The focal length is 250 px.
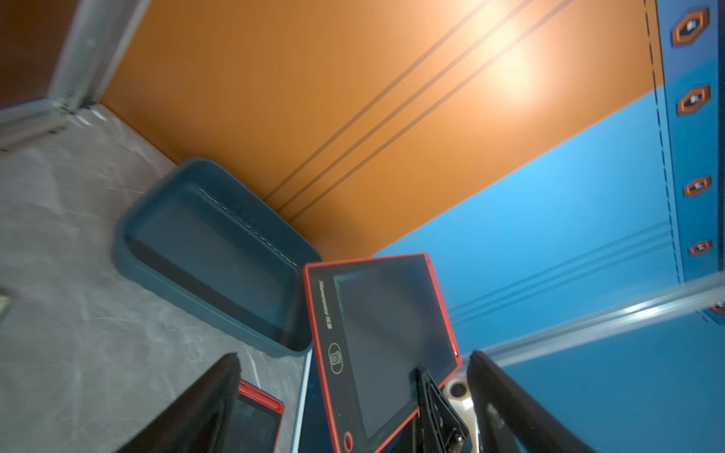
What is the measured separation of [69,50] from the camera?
380 millimetres

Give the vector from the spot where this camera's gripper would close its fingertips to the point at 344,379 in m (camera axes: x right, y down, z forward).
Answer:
(-0.009, 0.072, 0.116)

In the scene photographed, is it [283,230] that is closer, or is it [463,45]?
[463,45]

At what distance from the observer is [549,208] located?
557mm

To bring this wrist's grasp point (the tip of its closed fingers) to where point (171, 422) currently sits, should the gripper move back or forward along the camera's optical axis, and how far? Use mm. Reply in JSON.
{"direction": "back", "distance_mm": 34}

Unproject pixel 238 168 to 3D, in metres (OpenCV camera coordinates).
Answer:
(-0.244, -0.105, 0.533)

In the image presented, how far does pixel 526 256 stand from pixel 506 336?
34.2 cm

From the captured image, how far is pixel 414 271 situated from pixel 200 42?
0.467 m

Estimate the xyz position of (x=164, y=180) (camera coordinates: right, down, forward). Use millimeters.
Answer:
(-289, -60, 386)

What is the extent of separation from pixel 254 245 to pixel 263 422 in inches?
11.95

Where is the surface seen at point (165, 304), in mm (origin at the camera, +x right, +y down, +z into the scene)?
(-279, 114, 375)

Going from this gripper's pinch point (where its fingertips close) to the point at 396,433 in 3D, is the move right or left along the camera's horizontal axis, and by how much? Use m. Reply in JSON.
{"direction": "right", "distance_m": 0.040}

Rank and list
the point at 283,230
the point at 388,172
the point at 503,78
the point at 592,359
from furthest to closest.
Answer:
the point at 592,359
the point at 283,230
the point at 388,172
the point at 503,78

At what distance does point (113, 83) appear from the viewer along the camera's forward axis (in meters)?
0.444

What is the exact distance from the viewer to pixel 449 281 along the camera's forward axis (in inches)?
27.57

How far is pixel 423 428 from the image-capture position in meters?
0.244

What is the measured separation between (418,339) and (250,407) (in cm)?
29.9

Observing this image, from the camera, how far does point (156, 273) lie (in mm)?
318

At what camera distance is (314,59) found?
41.2cm

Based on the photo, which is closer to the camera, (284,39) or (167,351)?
(167,351)

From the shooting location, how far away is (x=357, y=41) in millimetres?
395

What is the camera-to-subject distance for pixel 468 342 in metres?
0.870

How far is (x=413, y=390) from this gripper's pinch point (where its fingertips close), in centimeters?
20.4

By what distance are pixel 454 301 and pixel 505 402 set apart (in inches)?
29.04

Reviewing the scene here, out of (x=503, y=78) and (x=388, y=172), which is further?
(x=388, y=172)

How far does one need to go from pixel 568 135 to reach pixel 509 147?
10.0 centimetres

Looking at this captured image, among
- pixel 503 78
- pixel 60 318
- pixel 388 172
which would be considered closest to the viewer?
pixel 60 318
